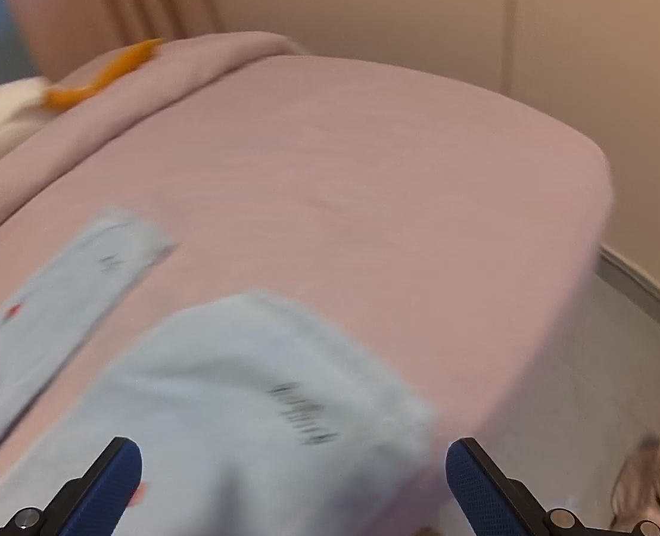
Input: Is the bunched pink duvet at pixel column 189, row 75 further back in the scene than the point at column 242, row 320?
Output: yes
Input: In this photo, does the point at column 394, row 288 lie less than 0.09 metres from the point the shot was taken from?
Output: no
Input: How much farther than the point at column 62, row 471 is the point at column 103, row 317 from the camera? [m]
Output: 0.079
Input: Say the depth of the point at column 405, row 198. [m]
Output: 0.259
